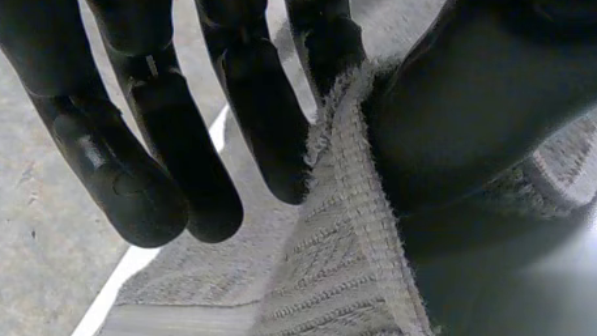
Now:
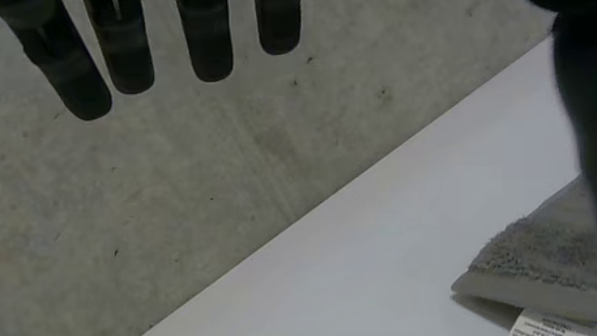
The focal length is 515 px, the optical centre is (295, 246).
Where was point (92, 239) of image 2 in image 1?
[3, 230]
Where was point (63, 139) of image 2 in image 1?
out of view
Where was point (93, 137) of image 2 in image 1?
out of view
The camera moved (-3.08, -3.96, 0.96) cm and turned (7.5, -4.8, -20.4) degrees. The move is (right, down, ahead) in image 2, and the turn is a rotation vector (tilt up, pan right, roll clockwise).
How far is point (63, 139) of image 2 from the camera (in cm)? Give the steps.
Same point in image 1: out of view, so can't triangulate
Depth by eye: about 57.0 cm
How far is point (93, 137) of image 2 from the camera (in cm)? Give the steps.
Same point in image 1: out of view, so can't triangulate
Depth by eye: about 58.1 cm
